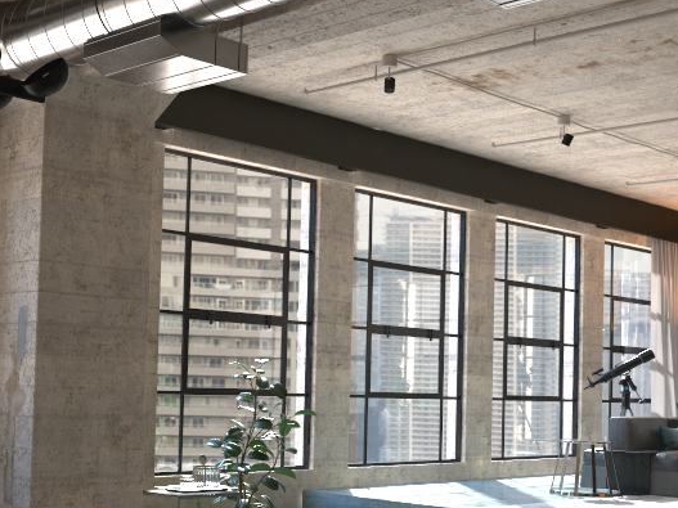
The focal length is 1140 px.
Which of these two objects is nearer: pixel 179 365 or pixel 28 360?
pixel 28 360

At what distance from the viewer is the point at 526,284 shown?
12.6 m

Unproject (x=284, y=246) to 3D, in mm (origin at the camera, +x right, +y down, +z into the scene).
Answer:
(-465, -64, 9794)

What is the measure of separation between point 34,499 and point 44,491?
0.09 metres

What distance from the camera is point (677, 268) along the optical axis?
14.9 m

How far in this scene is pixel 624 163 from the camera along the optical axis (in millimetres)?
11875

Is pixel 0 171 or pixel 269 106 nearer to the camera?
pixel 0 171

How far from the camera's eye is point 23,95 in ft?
15.2

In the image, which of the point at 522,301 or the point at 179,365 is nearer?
the point at 179,365

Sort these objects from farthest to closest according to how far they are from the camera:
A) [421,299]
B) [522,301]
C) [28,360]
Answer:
[522,301]
[421,299]
[28,360]

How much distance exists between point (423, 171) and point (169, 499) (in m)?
4.07

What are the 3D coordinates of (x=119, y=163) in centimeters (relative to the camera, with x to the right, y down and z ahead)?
(-149, -61, 768)

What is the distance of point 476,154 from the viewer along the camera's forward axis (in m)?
11.5

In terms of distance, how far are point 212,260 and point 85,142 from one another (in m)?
1.96

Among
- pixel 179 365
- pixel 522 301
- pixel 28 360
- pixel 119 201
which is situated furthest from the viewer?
pixel 522 301

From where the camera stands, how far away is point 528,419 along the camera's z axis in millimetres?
12498

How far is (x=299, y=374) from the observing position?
983 cm

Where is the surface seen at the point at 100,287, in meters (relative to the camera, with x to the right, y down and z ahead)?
(-1.58, 0.22, 7.49)

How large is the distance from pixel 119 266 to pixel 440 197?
446 centimetres

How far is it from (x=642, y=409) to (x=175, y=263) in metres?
7.73

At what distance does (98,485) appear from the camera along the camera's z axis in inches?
290

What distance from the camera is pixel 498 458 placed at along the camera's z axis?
39.4 feet

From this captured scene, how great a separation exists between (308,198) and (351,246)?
0.64 metres
